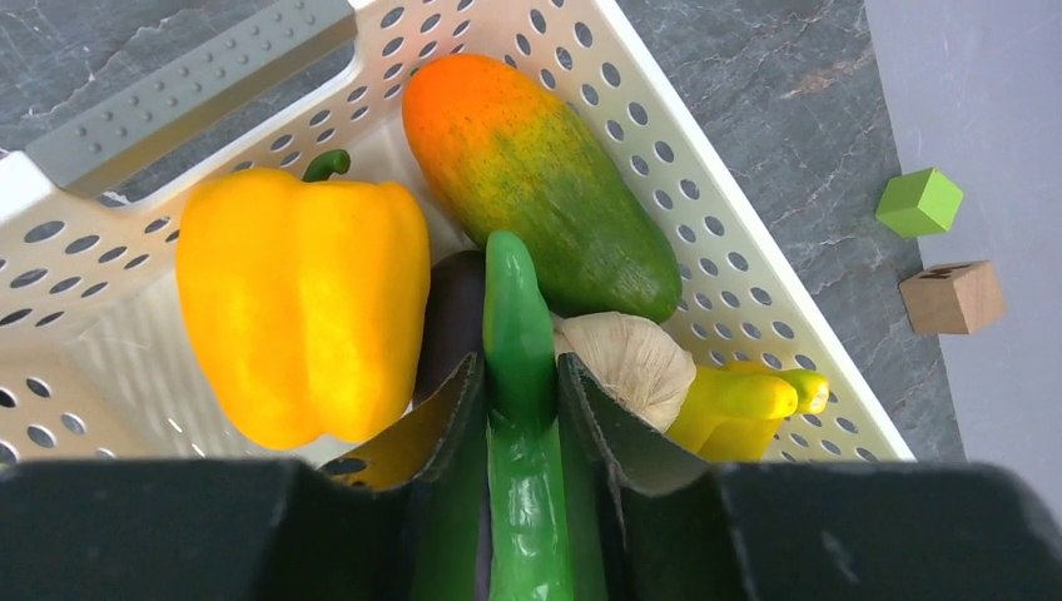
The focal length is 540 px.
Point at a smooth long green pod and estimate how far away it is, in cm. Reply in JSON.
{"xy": [529, 520], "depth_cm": 13.9}
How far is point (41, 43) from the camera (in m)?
0.19
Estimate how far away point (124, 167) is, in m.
0.13
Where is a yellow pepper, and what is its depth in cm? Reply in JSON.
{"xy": [303, 259], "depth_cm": 14.8}
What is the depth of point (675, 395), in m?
0.16
